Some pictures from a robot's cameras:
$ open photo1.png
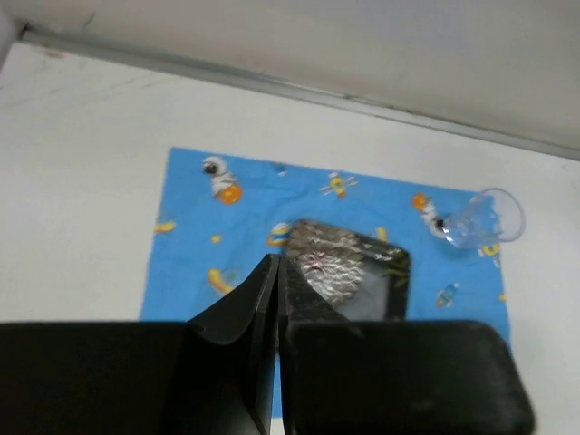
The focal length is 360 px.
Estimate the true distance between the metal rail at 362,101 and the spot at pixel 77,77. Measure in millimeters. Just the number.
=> 464
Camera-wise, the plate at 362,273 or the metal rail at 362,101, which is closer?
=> plate
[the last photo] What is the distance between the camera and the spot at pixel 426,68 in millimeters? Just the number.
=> 568
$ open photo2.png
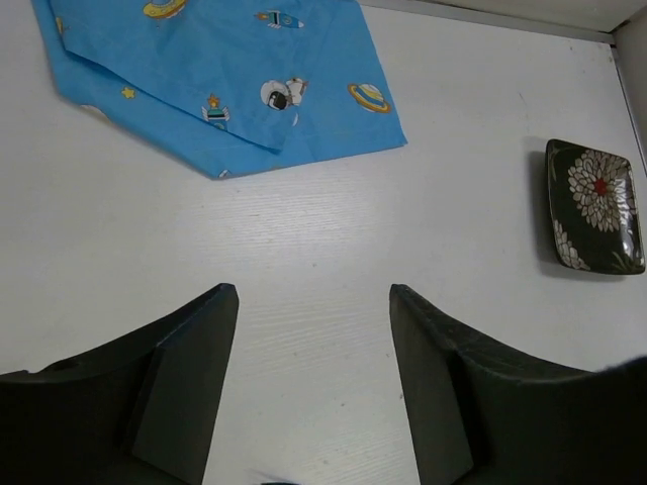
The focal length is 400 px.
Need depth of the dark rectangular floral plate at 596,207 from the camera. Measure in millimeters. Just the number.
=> 583
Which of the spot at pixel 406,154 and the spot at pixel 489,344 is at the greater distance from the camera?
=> spot at pixel 406,154
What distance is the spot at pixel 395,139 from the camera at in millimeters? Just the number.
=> 492
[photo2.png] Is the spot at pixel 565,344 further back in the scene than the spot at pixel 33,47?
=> Yep.
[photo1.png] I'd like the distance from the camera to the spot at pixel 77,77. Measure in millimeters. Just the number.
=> 532
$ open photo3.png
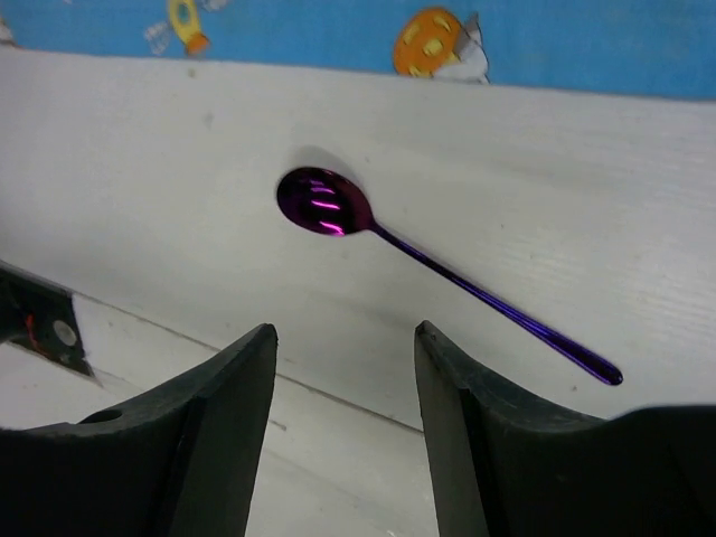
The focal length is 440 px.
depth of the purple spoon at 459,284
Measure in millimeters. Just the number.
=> 244
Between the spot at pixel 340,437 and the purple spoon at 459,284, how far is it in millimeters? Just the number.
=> 167
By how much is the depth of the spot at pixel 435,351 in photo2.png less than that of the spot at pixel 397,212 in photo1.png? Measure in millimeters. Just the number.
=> 490
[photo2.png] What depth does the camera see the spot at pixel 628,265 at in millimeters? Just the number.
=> 580
